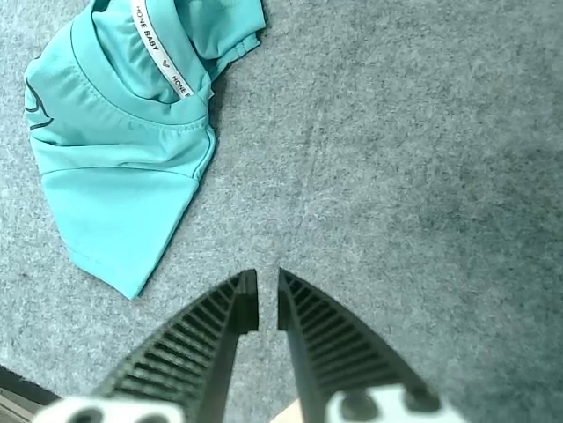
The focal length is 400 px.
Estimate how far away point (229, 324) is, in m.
0.11
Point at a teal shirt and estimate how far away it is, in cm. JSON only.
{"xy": [124, 176], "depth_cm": 30.8}
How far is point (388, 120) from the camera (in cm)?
26.0
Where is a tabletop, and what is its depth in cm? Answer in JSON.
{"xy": [422, 176], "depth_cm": 24.9}
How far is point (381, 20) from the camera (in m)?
0.27
